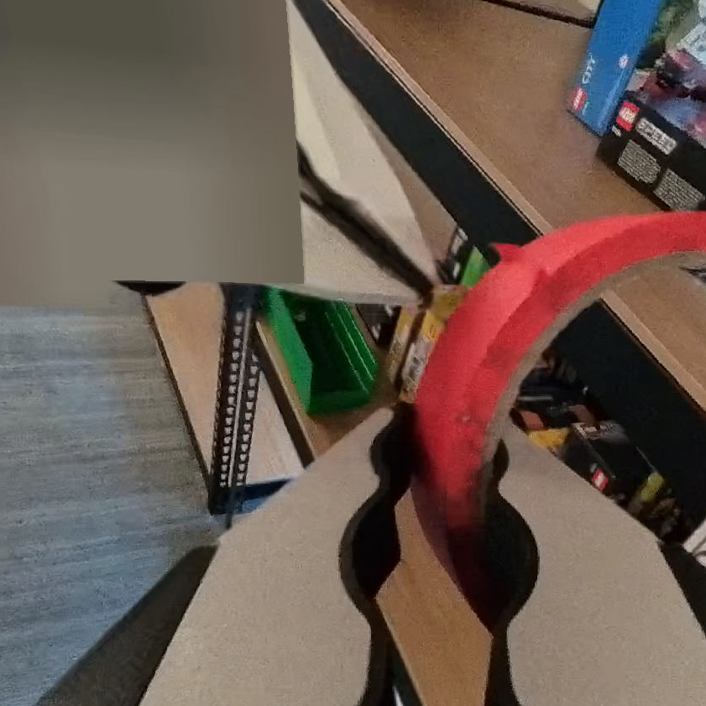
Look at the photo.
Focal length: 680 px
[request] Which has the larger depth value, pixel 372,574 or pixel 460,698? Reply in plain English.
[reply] Ranking pixel 372,574 and pixel 460,698 by depth, the farther comes out as pixel 460,698.
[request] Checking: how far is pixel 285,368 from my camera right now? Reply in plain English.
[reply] Pixel 285,368 appears at a camera distance of 112.9 centimeters.
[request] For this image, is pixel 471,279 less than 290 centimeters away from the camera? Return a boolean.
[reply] True
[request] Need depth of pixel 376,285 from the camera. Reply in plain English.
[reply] The scene depth at pixel 376,285 is 13.9 centimeters.
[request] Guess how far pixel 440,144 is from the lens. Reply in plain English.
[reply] From where the picture was taken, pixel 440,144 is about 63.5 centimeters away.
